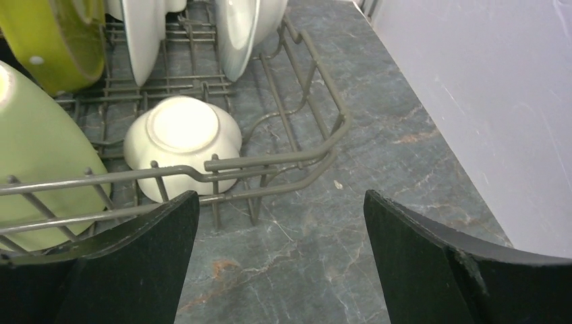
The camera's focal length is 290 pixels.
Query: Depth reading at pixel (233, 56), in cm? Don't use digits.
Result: Thirty centimetres.
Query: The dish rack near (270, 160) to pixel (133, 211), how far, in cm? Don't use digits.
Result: Eight centimetres.
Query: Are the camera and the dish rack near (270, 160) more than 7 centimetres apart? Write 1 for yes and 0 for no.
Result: 1
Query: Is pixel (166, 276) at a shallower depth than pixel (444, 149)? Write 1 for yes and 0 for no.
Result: 1
